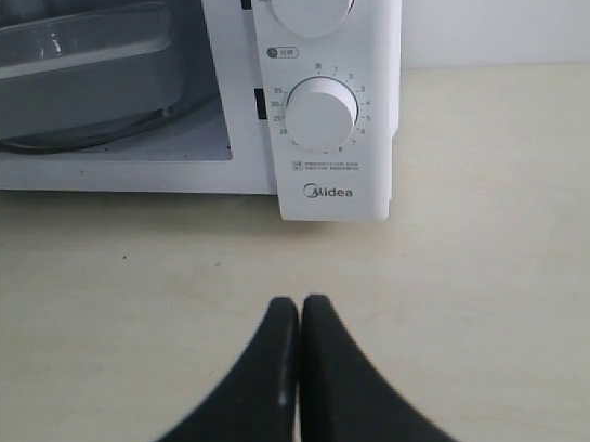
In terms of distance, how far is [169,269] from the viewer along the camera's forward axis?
0.401 metres

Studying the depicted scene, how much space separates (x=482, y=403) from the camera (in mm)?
291

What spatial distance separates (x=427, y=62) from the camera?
2.035ft

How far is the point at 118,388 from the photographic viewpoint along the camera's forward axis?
324mm

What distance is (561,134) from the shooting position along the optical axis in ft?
1.605

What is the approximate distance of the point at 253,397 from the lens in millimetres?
78

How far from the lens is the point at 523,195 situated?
1.395 ft

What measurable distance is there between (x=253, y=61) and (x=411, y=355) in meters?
0.203

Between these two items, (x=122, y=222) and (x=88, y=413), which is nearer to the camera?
(x=88, y=413)

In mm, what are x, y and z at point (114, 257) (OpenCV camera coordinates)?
(-140, 28, 419)

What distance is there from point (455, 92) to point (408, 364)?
14.23 inches

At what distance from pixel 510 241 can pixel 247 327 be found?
19.7 cm

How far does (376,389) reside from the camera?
0.268 ft

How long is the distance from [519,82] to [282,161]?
13.80 inches

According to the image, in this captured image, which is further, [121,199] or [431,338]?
[121,199]

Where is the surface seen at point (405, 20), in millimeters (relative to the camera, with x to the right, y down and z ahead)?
(125, -227, 593)
